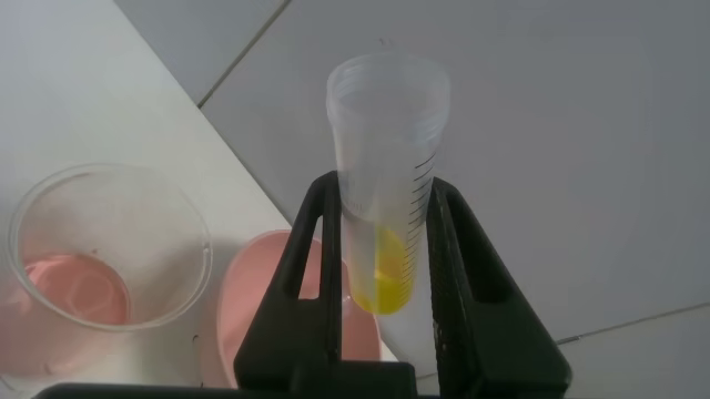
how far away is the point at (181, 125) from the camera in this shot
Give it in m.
0.346
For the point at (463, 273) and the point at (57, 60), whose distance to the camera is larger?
point at (57, 60)
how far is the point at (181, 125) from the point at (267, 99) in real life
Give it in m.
0.088
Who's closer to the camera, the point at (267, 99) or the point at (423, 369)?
point at (267, 99)
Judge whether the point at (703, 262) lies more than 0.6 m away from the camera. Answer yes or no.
No.
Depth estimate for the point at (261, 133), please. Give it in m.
0.360
